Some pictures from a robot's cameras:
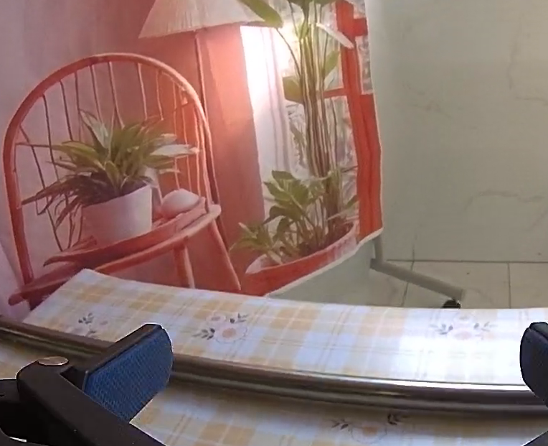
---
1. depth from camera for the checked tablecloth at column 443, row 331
about 0.561 m
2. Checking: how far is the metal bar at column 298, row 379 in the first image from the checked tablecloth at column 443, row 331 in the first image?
about 0.178 m
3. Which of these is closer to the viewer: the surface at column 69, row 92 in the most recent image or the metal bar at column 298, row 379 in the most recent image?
the metal bar at column 298, row 379 in the most recent image
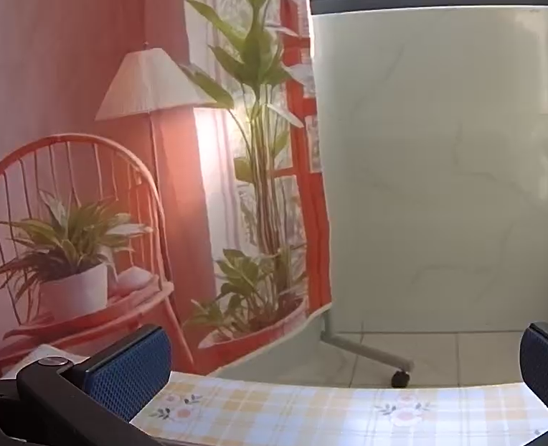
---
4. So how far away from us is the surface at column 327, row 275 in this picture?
about 1.473 m
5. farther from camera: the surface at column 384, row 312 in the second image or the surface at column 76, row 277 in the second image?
the surface at column 384, row 312 in the second image
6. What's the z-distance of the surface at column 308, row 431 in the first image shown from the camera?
about 0.464 m
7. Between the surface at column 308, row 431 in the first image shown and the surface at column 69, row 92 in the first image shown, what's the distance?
about 0.667 m
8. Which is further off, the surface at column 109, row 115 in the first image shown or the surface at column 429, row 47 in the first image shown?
the surface at column 429, row 47 in the first image shown
